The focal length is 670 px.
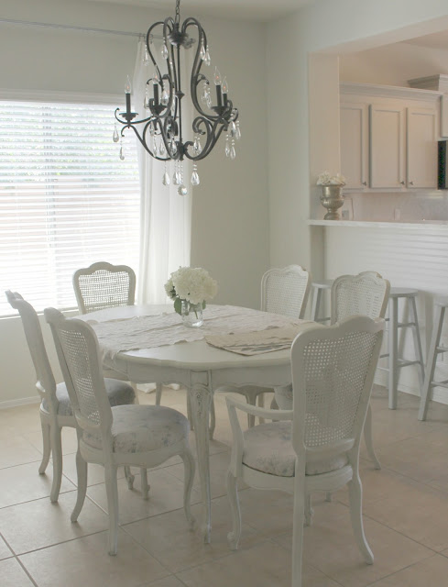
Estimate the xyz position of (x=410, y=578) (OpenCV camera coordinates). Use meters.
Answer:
(0.69, 1.05, 2.49)

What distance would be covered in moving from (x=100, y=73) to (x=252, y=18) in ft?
4.38

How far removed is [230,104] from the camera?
309 centimetres

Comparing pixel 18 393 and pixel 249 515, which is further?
pixel 18 393

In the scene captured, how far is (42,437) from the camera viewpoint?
381cm

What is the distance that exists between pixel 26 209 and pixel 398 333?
277cm

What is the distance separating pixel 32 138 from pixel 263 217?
1979 mm

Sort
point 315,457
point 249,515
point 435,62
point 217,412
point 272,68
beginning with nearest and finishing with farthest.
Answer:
point 315,457 < point 249,515 < point 217,412 < point 272,68 < point 435,62

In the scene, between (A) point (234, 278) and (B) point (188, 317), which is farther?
(A) point (234, 278)

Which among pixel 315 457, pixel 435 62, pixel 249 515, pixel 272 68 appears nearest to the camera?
pixel 315 457

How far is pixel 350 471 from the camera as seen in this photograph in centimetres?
255

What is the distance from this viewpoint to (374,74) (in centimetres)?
627

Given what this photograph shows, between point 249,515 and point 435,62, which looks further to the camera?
point 435,62

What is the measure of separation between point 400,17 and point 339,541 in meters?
3.23

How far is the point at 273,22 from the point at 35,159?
2.21 meters

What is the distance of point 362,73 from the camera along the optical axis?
20.3 ft

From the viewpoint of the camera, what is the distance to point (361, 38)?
462 centimetres

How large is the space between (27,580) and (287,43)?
4.27 meters

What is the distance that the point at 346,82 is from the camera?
5742 millimetres

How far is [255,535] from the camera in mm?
2836

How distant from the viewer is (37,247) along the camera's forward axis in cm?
480

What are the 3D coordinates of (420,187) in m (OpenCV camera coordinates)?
(1.88, -1.01, 6.43)

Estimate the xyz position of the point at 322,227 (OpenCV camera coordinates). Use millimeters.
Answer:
(783, -526, 5324)
